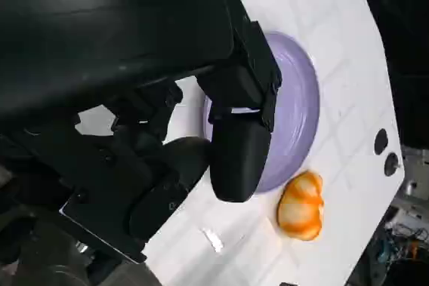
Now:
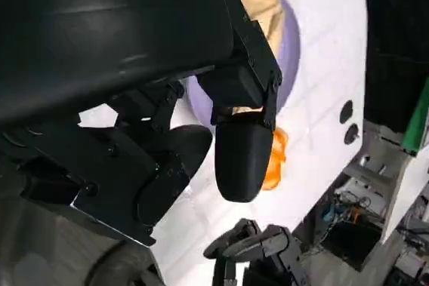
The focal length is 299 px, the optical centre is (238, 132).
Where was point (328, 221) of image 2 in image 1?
[384, 261]
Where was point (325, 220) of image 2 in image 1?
[381, 261]
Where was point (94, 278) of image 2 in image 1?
out of view
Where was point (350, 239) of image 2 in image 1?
[413, 279]
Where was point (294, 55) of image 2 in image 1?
[313, 95]
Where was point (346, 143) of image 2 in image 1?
[386, 174]
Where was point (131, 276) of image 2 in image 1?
out of view
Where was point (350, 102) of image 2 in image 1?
[382, 131]
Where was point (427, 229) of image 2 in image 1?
out of view
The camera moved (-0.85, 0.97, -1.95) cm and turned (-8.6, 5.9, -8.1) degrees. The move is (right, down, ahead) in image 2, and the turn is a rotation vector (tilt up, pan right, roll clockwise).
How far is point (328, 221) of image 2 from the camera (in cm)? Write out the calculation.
In image 1: (384, 261)
Lens distortion: small
Corrected for the turn = (384, 261) rotated by (8.6, -5.9, 8.1) degrees = (327, 222)
Parallax in x = 327 − 328 = -1 px, too small to triangulate
Estimated depth ≈ 147.4 cm
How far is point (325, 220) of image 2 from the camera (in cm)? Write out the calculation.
In image 1: (381, 261)
Lens distortion: small
Corrected for the turn = (381, 261) rotated by (8.6, -5.9, 8.1) degrees = (324, 222)
Parallax in y = 222 − 220 = 2 px, too small to triangulate
Estimated depth ≈ 146.3 cm
